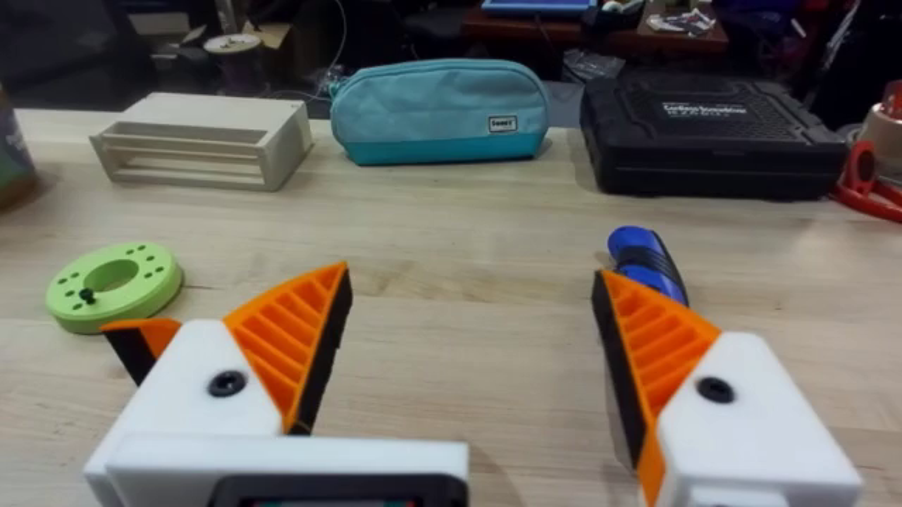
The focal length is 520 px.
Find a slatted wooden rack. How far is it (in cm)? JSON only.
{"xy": [202, 140], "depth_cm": 52.8}
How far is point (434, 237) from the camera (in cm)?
47.0
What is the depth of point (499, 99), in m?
0.559
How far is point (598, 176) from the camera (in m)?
0.532
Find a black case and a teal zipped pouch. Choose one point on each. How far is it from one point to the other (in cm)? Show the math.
Black case: at (712, 130), depth ~ 50.8 cm
Teal zipped pouch: at (439, 110), depth ~ 55.1 cm
Offset in the image plane ~ 27.3 cm
Depth offset = 55.1 - 50.8 = 4.3 cm
Distance = sqrt(offset in the image plane**2 + depth offset**2) = sqrt(27.3**2 + 4.3**2) = 27.6 cm
